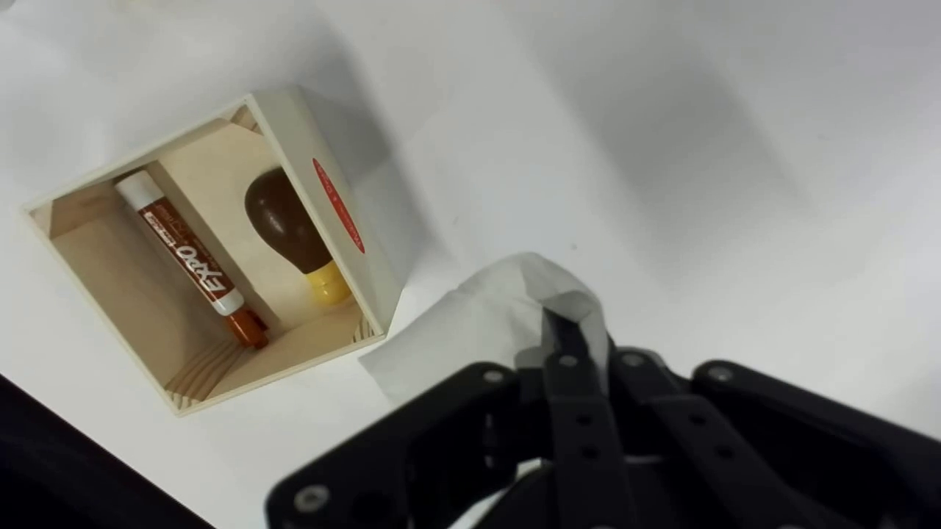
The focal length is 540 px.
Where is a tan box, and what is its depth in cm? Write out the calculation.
Pixel: (204, 164)
Edges: (107, 320), (352, 197)
Apparent size = sqrt((352 - 107)**2 + (320 - 197)**2) = 274 px
Physical size ~ 14.1 cm
Distance from the camera = focal length * physical size / apparent size = 540 * 14.1 / 274 = 27.8 cm
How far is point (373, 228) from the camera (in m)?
0.321
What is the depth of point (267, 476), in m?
0.394
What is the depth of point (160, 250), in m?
0.324
